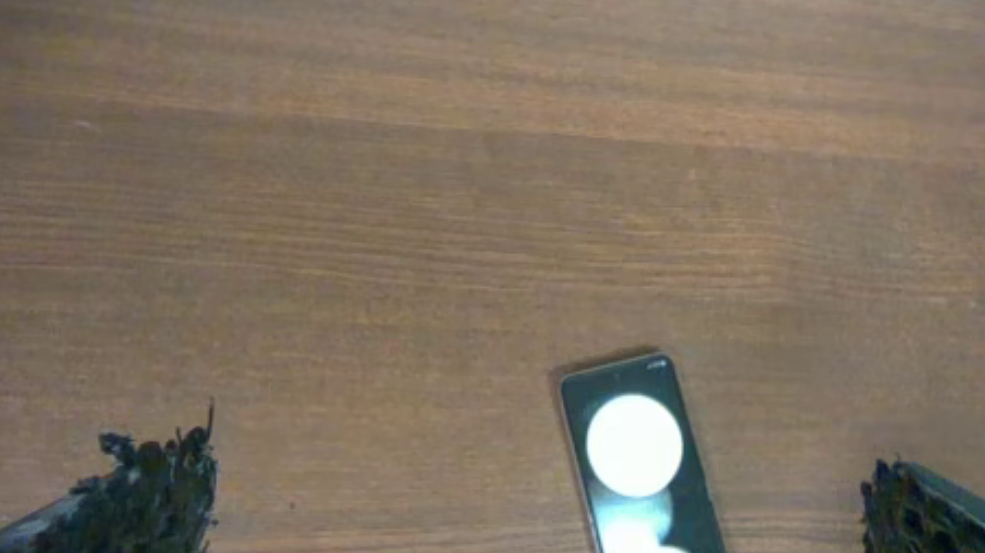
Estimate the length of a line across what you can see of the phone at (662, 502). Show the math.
Physical size ~ 7.0 cm
Edge pixels: (593, 521), (709, 490)
Apparent size = sqrt((709 - 593)**2 + (521 - 490)**2) = 120 px
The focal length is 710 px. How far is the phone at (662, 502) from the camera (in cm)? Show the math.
Depth = focal length * physical size / apparent size = 710 * 7.0 / 120 = 41.4 cm
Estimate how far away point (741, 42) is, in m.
0.510
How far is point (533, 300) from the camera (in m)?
0.434
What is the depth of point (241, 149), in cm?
43.6
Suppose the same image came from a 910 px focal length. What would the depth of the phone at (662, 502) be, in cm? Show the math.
Depth = focal length * physical size / apparent size = 910 * 7.0 / 120 = 53.1 cm
